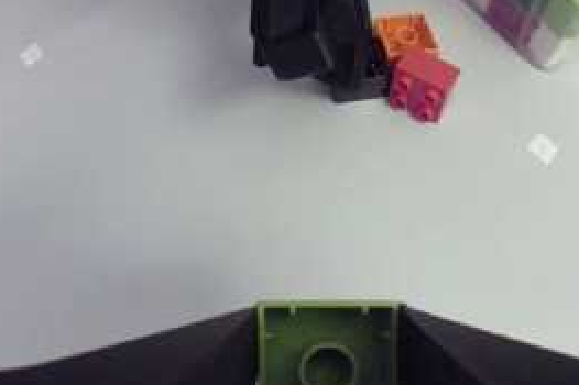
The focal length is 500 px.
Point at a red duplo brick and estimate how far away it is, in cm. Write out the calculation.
Position in the image: (425, 78)
Edges: (409, 108), (433, 56)
Span in the image = √((433 − 409)² + (108 − 56)²) = 57 px
Physical span ≈ 3.2 cm
Distance = focal length × physical span ÷ span in the image = 500 × 3.2 ÷ 57 = 28.1 cm
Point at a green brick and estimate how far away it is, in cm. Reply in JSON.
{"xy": [326, 342], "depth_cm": 10.6}
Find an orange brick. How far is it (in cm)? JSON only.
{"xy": [406, 34], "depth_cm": 28.5}
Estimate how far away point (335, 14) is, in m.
0.181
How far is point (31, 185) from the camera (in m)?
0.259
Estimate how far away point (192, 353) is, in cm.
6.4
